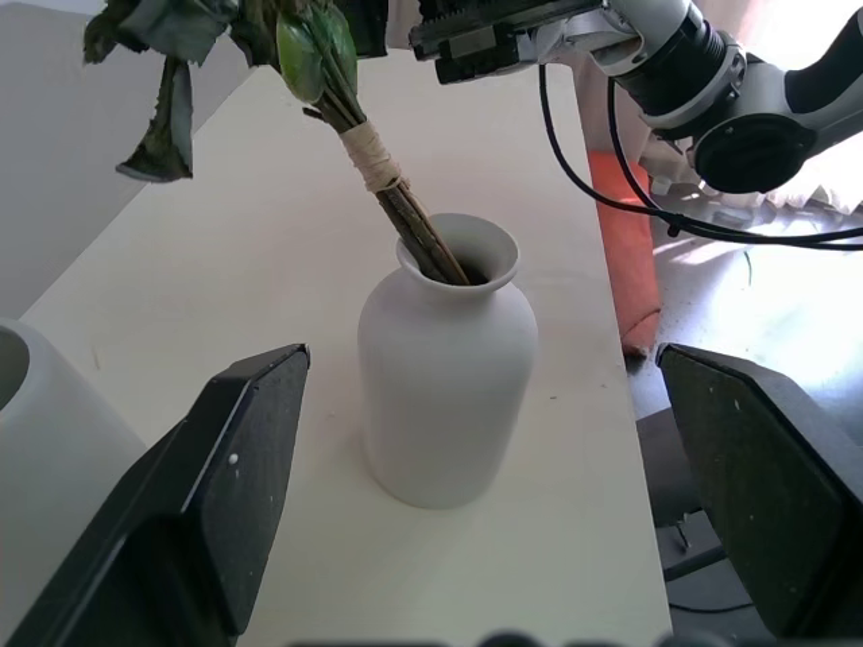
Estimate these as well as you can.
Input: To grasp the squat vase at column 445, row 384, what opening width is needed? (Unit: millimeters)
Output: 71 millimeters
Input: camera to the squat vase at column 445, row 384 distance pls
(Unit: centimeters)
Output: 20.2 centimeters
